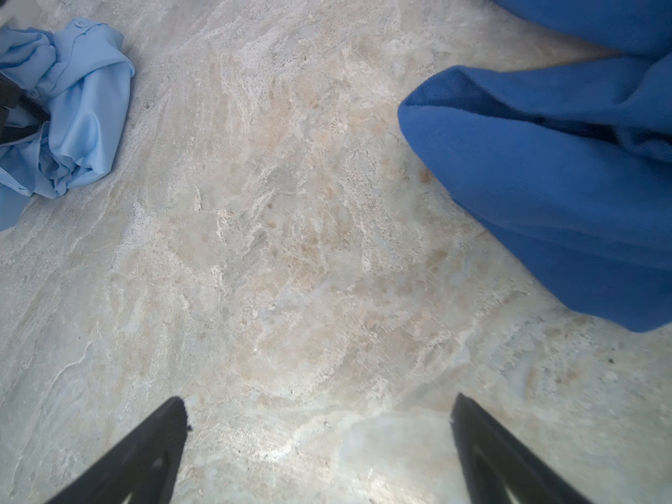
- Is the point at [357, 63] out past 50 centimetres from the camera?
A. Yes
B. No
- B
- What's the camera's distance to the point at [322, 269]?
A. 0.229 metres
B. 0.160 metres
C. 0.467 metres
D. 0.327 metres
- A
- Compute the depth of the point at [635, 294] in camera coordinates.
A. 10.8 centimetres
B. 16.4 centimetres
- B
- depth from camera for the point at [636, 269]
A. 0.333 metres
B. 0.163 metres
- B
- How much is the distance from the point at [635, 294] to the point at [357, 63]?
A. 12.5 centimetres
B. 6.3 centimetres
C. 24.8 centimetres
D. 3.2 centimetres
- C
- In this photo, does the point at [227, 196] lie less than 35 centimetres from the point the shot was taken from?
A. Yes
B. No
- A
